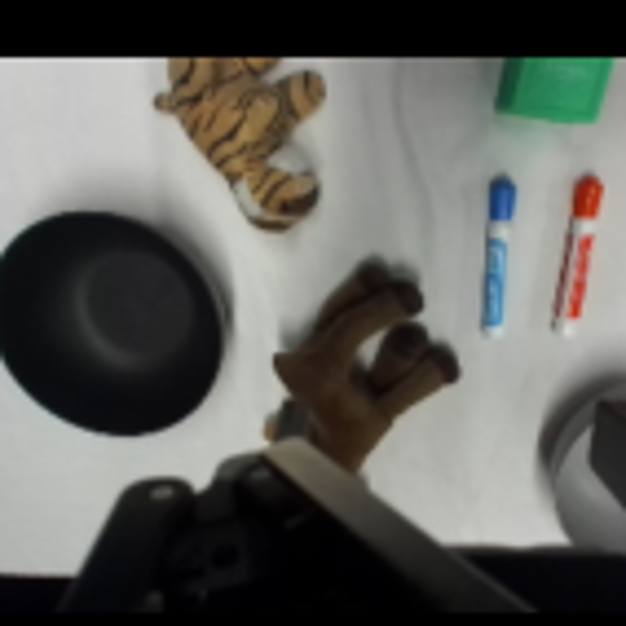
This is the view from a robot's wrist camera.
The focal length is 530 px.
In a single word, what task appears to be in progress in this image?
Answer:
Grasping
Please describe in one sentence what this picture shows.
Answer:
A dark gripper is at a brown plush animal on a white surface, surrounded by a striped tiger toy, a black bowl, a blue marker, a red marker, a green object and a partly visible pale round container.
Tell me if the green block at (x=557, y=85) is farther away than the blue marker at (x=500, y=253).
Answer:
no
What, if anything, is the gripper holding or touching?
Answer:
A brown plush animal
